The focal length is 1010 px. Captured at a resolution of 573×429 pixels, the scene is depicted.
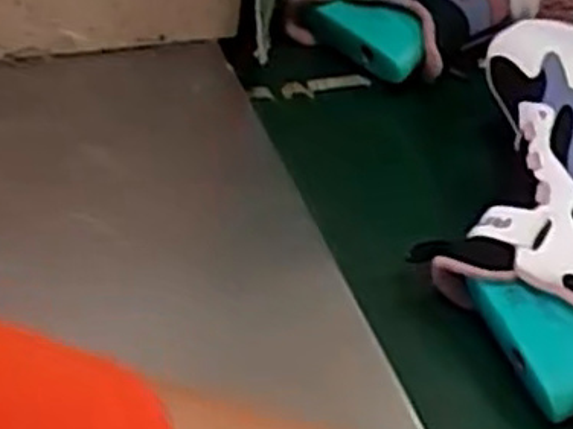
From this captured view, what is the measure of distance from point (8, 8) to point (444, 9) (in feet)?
0.920

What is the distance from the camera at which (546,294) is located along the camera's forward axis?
0.513 meters

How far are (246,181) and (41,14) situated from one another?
15.7 cm

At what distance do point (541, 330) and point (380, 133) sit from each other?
0.736ft

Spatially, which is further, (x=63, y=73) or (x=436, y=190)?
(x=436, y=190)

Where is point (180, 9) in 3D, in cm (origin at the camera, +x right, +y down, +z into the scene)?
(-6.5, -12.7, 63.5)

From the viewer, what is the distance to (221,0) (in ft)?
2.101

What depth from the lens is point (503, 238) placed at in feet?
1.745

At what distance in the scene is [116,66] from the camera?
2.074ft

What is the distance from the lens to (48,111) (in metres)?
0.612

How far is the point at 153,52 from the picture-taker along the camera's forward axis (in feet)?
2.110

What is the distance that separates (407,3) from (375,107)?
0.073m

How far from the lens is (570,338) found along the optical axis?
50.1 centimetres

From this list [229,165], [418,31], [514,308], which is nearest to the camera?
[514,308]

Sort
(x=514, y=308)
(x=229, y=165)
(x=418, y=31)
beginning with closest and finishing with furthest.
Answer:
(x=514, y=308)
(x=229, y=165)
(x=418, y=31)

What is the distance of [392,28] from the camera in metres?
0.681

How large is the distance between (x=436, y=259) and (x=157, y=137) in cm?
17.8

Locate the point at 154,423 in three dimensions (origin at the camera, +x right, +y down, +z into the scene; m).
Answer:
(-0.036, 0.057, 0.273)

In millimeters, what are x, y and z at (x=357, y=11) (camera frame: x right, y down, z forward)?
(48, -138, 685)

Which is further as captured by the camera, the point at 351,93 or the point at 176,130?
the point at 351,93

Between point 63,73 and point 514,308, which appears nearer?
point 514,308

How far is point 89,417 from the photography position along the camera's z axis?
261 millimetres

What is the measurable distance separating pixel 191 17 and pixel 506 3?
0.760ft
